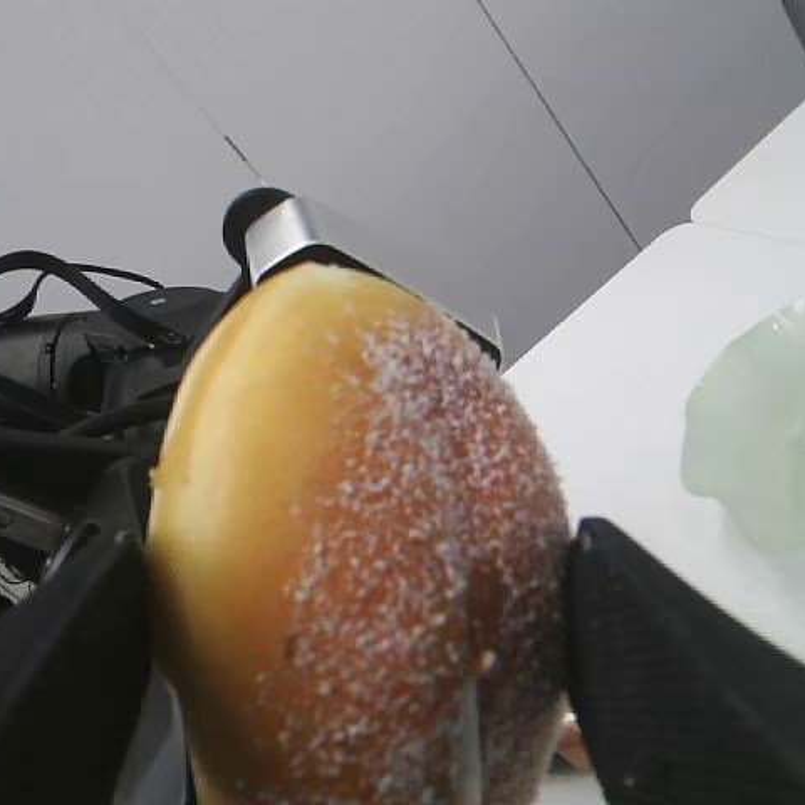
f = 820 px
Estimate how far from the lens the bread is.
Answer: 4 inches
